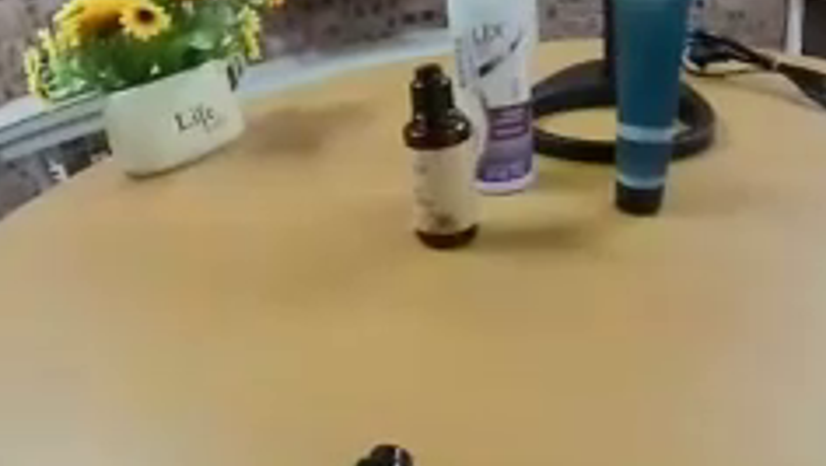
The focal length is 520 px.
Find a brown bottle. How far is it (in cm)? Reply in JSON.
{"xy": [446, 208], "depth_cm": 24.3}
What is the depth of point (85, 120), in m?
1.492
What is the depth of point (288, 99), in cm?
60.2
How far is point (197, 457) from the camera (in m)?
0.176
